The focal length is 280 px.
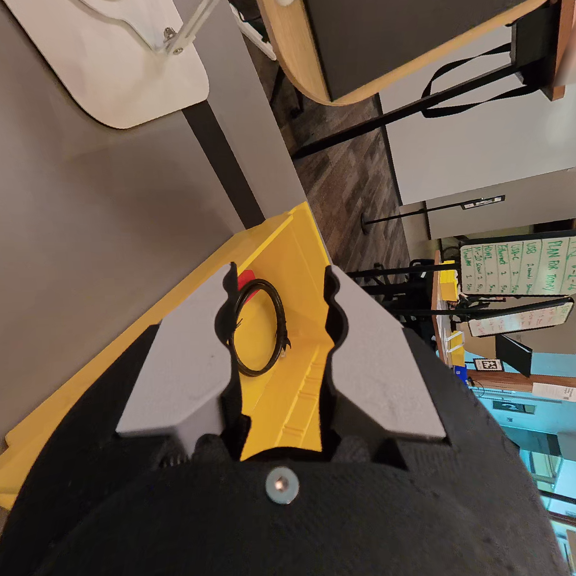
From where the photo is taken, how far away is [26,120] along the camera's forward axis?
184 mm

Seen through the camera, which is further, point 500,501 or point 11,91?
point 11,91

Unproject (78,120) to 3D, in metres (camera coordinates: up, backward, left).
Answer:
(0.128, -0.211, 0.160)

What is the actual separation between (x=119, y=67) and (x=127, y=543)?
32.3cm

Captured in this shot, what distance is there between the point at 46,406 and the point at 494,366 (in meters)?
4.658

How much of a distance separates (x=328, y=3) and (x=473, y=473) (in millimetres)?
227

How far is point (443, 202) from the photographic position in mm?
4721

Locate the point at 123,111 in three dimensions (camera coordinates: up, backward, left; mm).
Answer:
(150, -236, 141)

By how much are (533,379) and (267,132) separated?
455.0cm

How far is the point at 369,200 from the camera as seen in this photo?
10.895 ft

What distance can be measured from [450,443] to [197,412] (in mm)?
57

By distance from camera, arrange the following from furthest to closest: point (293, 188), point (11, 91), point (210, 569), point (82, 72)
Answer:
point (293, 188) > point (82, 72) > point (11, 91) > point (210, 569)

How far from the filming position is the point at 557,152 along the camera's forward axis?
11.340 ft

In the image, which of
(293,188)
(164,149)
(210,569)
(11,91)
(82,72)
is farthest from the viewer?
(293,188)

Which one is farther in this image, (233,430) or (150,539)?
(233,430)

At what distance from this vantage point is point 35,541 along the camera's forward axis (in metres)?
0.043

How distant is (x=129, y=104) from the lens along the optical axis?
24.2 cm

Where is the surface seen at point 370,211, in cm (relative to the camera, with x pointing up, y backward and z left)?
(88.7, -329.0, -95.7)

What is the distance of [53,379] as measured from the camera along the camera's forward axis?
0.184 m

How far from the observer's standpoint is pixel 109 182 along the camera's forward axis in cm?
22.6

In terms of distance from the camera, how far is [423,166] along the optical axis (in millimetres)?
4065

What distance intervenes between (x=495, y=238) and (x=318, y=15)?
102.1 cm

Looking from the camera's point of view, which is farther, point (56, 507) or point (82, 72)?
point (82, 72)
